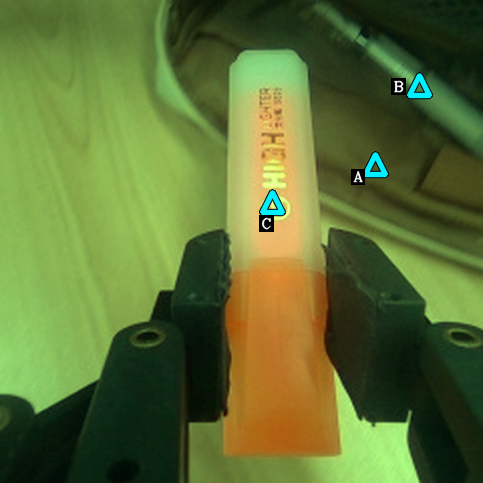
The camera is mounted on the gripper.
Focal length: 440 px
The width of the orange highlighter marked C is 1.9 cm.
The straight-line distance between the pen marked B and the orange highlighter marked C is 11.5 cm.
